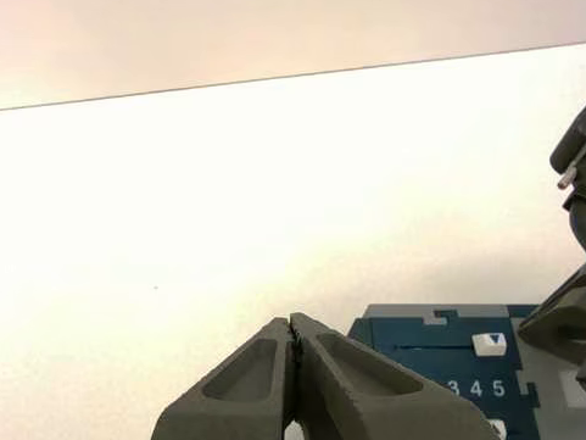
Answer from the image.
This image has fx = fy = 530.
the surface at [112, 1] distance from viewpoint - 19 in
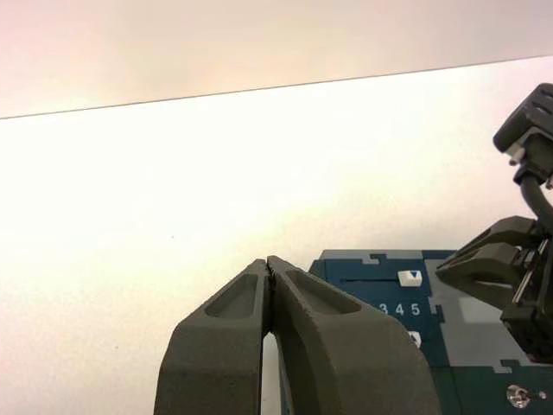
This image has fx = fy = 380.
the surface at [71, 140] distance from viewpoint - 20 in
